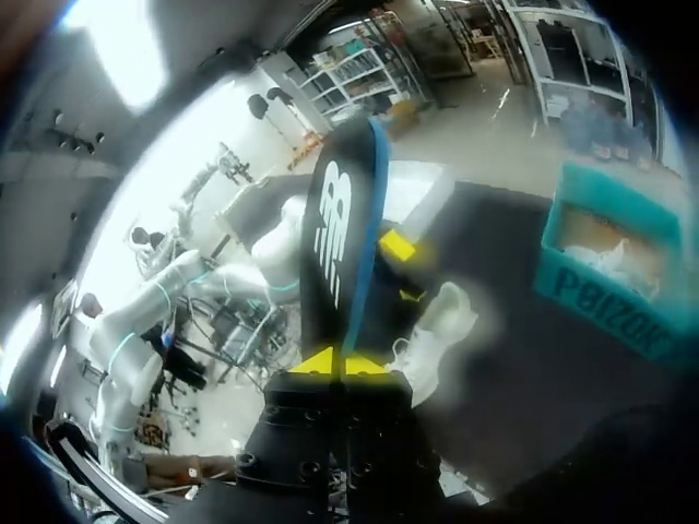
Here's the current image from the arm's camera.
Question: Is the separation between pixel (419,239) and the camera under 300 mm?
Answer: No

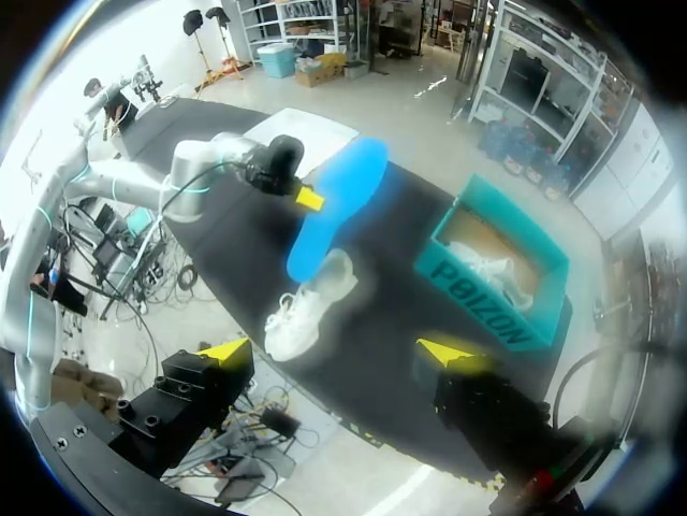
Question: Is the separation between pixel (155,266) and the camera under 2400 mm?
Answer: Yes

